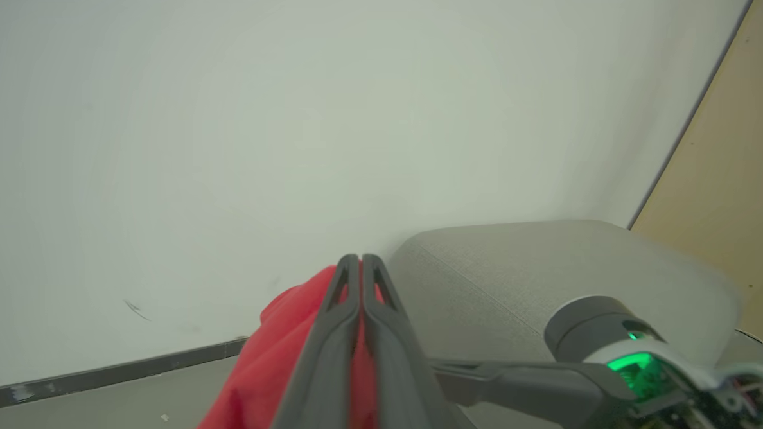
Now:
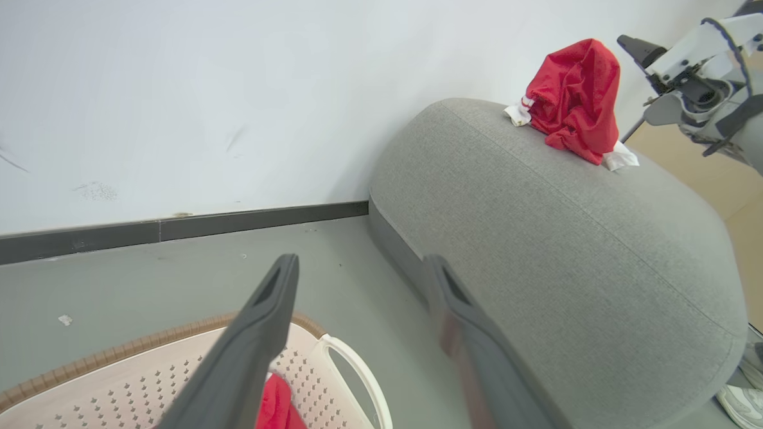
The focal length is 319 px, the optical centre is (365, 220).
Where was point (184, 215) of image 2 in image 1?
[242, 337]
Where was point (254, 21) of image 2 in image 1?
[281, 217]
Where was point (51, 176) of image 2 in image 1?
[164, 321]
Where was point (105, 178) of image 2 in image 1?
[194, 318]
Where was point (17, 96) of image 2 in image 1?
[153, 279]
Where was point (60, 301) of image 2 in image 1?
[161, 405]
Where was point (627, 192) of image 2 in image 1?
[549, 292]
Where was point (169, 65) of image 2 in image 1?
[234, 249]
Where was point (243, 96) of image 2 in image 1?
[278, 257]
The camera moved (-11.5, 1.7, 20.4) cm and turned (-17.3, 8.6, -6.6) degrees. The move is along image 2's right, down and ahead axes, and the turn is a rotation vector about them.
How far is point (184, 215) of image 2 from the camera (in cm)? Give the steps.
Same point in image 1: (242, 337)
Lens distortion: small
Corrected for the turn = (242, 337) rotated by (17.3, -8.6, 6.6) degrees = (184, 223)
Shift in y = 223 - 215 = 8 px, too small to triangulate
Depth by eye ~ 49.9 cm
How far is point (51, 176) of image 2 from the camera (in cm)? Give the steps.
Same point in image 1: (164, 321)
Lens distortion: too large to triangulate
Depth by eye ~ 35.7 cm
